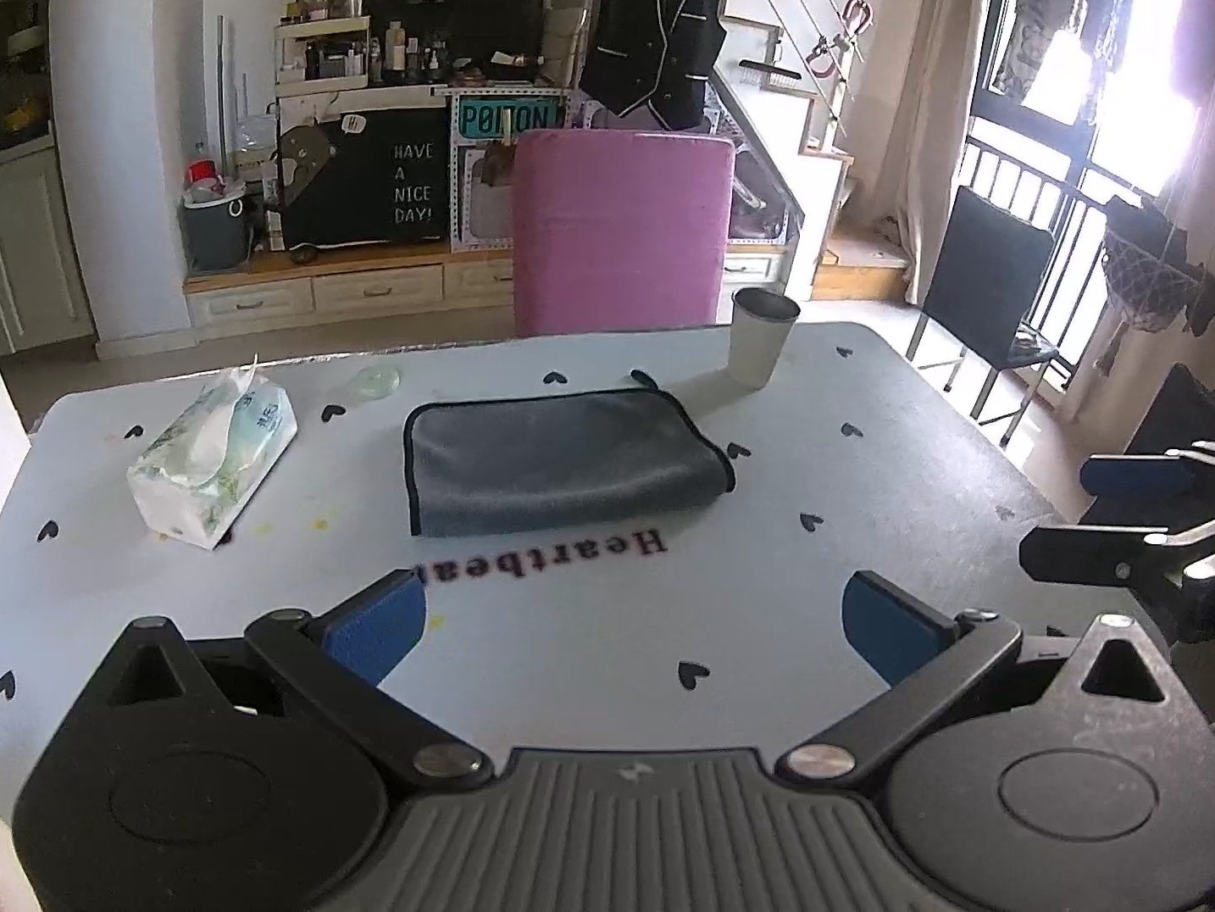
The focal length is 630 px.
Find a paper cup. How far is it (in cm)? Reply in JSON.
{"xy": [759, 341], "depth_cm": 72.7}
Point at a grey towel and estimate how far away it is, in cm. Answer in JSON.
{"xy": [562, 464], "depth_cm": 60.7}
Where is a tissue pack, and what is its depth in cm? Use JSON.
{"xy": [213, 459], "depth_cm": 46.6}
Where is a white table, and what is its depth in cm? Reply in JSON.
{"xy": [848, 489], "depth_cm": 64.4}
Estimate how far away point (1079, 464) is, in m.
2.067
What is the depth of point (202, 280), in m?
1.862
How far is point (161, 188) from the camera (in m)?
1.582
